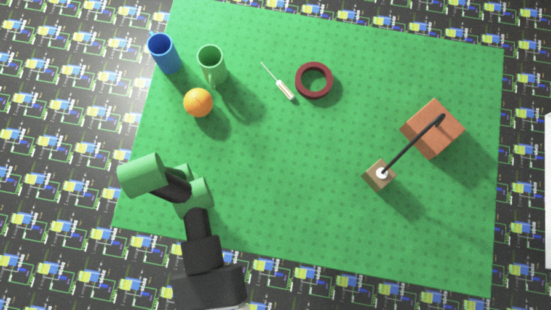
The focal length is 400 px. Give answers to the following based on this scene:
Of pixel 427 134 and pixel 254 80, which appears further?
pixel 254 80

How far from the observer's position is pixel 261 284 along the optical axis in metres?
1.78

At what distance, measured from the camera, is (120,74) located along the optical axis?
6.626 ft

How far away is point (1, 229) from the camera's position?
183.5 centimetres

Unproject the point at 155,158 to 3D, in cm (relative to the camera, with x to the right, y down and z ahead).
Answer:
(-18.5, 0.5, 61.1)

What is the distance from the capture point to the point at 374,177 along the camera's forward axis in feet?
3.33

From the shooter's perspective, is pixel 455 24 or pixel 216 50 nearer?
pixel 216 50

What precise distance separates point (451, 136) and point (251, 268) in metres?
1.11

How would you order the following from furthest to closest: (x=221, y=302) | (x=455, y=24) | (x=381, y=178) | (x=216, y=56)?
1. (x=455, y=24)
2. (x=216, y=56)
3. (x=381, y=178)
4. (x=221, y=302)

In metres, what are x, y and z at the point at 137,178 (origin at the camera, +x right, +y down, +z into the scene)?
(-0.208, 0.035, 0.598)

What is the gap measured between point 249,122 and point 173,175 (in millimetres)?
494

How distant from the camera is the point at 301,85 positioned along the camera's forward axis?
1118 mm

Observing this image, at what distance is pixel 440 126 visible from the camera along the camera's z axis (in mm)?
1045

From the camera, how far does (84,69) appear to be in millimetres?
2024

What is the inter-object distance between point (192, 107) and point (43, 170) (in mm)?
1244

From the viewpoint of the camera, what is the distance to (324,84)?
1145 mm

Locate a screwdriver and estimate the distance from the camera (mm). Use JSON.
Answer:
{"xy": [282, 87], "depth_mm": 1124}

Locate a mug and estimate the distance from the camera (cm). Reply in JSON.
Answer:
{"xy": [160, 47], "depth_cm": 111.8}

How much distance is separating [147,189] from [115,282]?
1.38 meters
